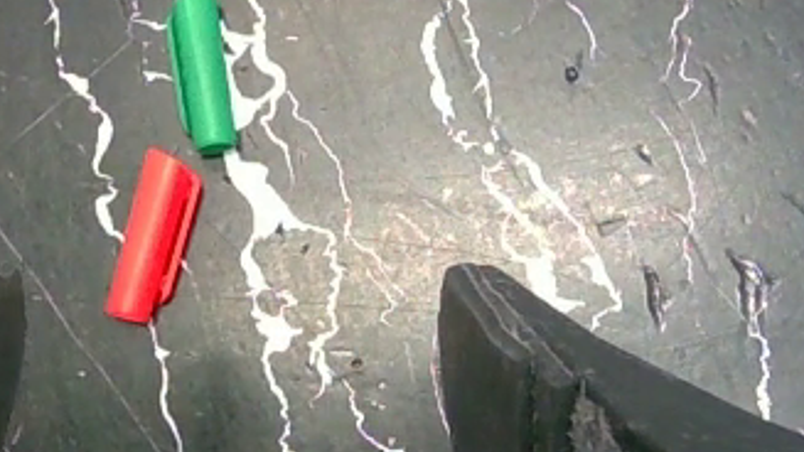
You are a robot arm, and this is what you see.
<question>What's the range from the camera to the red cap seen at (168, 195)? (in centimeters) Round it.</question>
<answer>24</answer>
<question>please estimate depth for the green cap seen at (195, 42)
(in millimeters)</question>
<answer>243</answer>
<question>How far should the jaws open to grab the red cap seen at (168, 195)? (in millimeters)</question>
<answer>15</answer>
